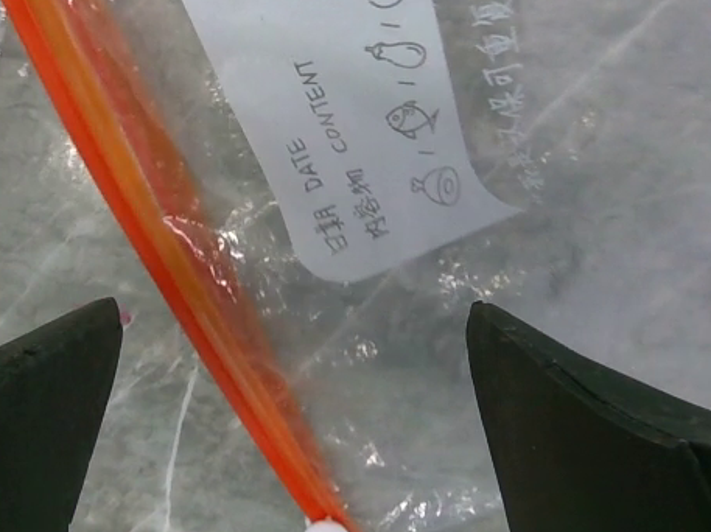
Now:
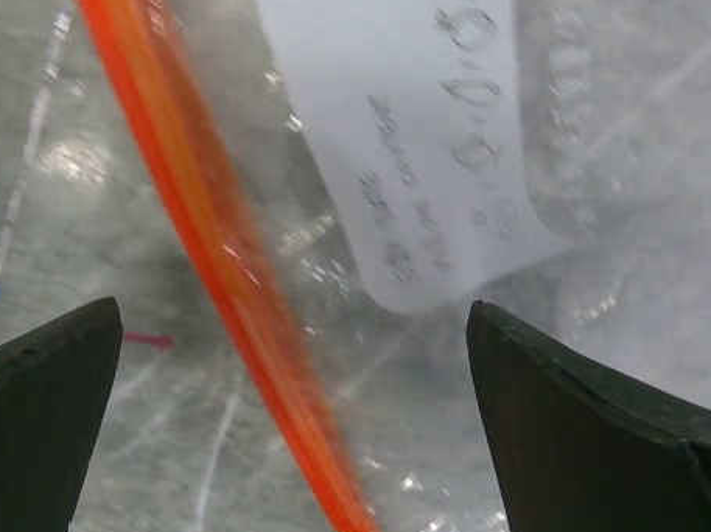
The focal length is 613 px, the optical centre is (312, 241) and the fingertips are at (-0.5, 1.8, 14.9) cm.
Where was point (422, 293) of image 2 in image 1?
[358, 261]
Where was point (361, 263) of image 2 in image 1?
[292, 232]
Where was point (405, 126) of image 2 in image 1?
[332, 91]
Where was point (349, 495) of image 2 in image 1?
[311, 472]
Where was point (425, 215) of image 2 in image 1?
[358, 183]
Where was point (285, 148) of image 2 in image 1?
[218, 121]
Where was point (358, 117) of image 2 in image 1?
[283, 83]
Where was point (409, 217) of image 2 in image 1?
[342, 185]
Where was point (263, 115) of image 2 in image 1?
[193, 88]
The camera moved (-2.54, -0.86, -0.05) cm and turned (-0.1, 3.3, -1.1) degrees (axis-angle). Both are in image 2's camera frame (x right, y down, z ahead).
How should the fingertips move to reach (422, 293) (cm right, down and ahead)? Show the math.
Match in image 1: (358, 261)
Lens distortion: small
Without the rotation = (358, 261) rotated by (0.1, -3.3, 1.1) degrees = (322, 260)
Parallax in x = 322 - 422 = -100 px
Pixels from centre = 322 - 312 = 10 px
Depth = (focal length * move right - pixels from centre * move ahead) / parallax = (613 * (-2.54) - 10 * (-0.05)) / (-100) = (-1557.02 - (-0.5)) / (-100) = -1556.52 / (-100) = 15.6 cm
Right of the camera = (x - centre x) * depth / focal length = (422 - 312) * 15.6 / 613 = 2.8 cm
Down from the camera = (y - centre y) * depth / focal length = (293 - 241) * 15.6 / 613 = 1.3 cm
Offset = (right, down, depth) - fingertips = (2.8, 1.3, 15.6) - (-0.5, 1.8, 14.9) = (3.3, -0.5, 0.7) cm
Would closing now pinch that exact spot? maybe
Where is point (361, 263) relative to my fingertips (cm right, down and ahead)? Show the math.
Match in image 1: (292, 232)
Lens distortion: small
Without the rotation = (292, 232) rotated by (0.1, -3.3, 1.1) degrees = (257, 230)
Parallax in x = 257 - 361 = -104 px
Pixels from centre = 257 - 312 = -55 px
Depth = (focal length * move right - pixels from centre * move ahead) / parallax = (613 * (-2.54) - (-55) * (-0.05)) / (-104) = (-1557.02 - 2.75) / (-104) = -1559.77 / (-104) = 15.0 cm
Right of the camera = (x - centre x) * depth / focal length = (361 - 312) * 15.0 / 613 = 1.2 cm
Down from the camera = (y - centre y) * depth / focal length = (263 - 241) * 15.0 / 613 = 0.5 cm
Offset = (right, down, depth) - fingertips = (1.2, 0.5, 15.0) - (-0.5, 1.8, 14.9) = (1.7, -1.3, 0.1) cm
Would closing now pinch that exact spot? maybe
